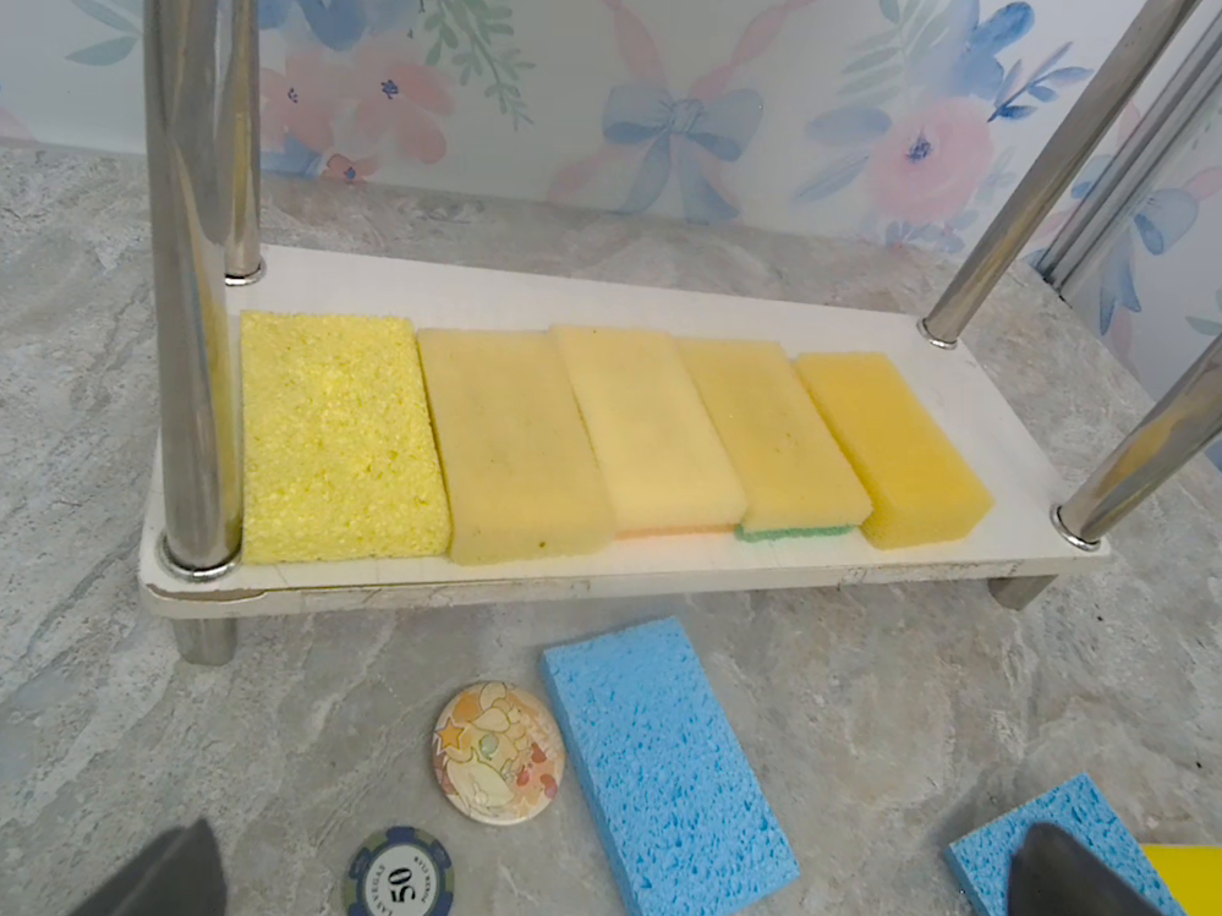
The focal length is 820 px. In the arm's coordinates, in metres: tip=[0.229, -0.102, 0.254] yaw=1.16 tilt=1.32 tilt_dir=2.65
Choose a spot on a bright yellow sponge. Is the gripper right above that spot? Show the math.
Bright yellow sponge: at (341, 478)
Going straight down, the gripper lands: below the image
Error right in the image: about -0.057 m
Error up in the image: about 0.189 m
Image right, in the arm's axes = (cos(yaw), sin(yaw)) = (cos(1.16), sin(1.16)) = (0.399, 0.917)
Image up, in the arm's axes = (-sin(yaw), cos(yaw)) = (-0.917, 0.399)
Move = error right * image right + error up * image up = -0.057 * (0.399, 0.917) + 0.189 * (-0.917, 0.399) = (-0.196, 0.023) m
New position = tip + move = (0.229, -0.102) + (-0.196, 0.023) = (0.033, -0.079) m
Length of the move = sqrt((-0.196)^2 + 0.023^2) = 0.197 m
Lined up (within 0.02 m)? 0.197 >= 0.02, so no
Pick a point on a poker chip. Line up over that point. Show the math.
Poker chip: at (399, 876)
Going straight down, the gripper lands: below the image
Error right in the image: about -0.005 m
Error up in the image: about 0.086 m
Image right, in the arm's axes = (cos(yaw), sin(yaw)) = (cos(1.16), sin(1.16)) = (0.399, 0.917)
Image up, in the arm's axes = (-sin(yaw), cos(yaw)) = (-0.917, 0.399)
Move = error right * image right + error up * image up = -0.005 * (0.399, 0.917) + 0.086 * (-0.917, 0.399) = (-0.081, 0.030) m
New position = tip + move = (0.229, -0.102) + (-0.081, 0.030) = (0.148, -0.072) m
Length of the move = sqrt((-0.081)^2 + 0.030^2) = 0.086 m
Lined up to begin with (within 0.02 m)? 0.086 >= 0.02, so no
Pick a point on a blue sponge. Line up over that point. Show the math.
Blue sponge: at (700, 855)
Going straight down, the gripper lands: below the image
Error right in the image: about 0.114 m
Error up in the image: about 0.102 m
Image right, in the arm's axes = (cos(yaw), sin(yaw)) = (cos(1.16), sin(1.16)) = (0.399, 0.917)
Image up, in the arm's axes = (-sin(yaw), cos(yaw)) = (-0.917, 0.399)
Move = error right * image right + error up * image up = 0.114 * (0.399, 0.917) + 0.102 * (-0.917, 0.399) = (-0.048, 0.145) m
New position = tip + move = (0.229, -0.102) + (-0.048, 0.145) = (0.181, 0.043) m
Length of the move = sqrt((-0.048)^2 + 0.145^2) = 0.153 m
Lined up to begin with (within 0.02 m)? 0.153 >= 0.02, so no
